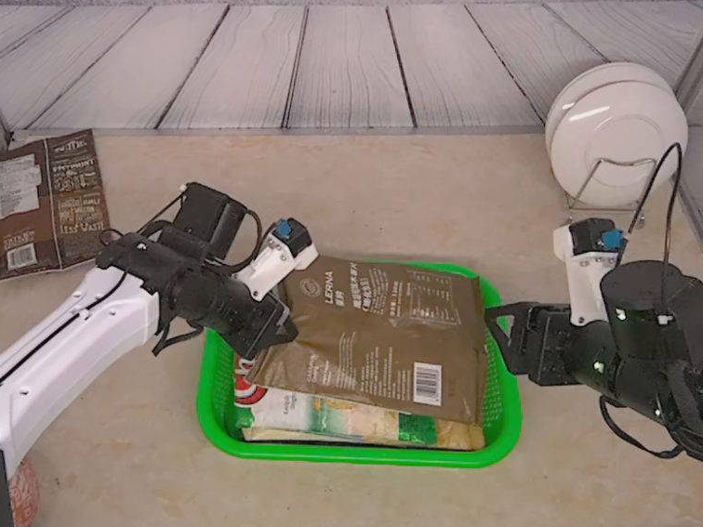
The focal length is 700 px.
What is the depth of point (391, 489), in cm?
84.3
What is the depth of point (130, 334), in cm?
56.3
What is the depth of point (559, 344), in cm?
60.5
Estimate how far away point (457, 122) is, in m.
1.26
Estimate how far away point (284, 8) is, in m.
1.08
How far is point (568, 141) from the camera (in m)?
1.04
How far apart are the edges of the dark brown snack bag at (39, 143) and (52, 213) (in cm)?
15.6
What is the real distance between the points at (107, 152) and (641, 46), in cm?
90.4
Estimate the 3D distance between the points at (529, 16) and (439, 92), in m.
0.19
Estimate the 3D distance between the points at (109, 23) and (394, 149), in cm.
51.8
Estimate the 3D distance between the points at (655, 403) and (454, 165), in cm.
70.1
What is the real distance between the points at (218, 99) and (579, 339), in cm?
77.8
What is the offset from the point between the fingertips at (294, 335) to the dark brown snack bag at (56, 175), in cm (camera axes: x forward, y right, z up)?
34.0, -39.2, 19.0
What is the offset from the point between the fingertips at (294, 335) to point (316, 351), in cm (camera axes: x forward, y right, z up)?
-0.4, 2.6, -1.7
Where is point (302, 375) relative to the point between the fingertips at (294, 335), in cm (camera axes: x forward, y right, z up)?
-0.4, 1.0, -4.4
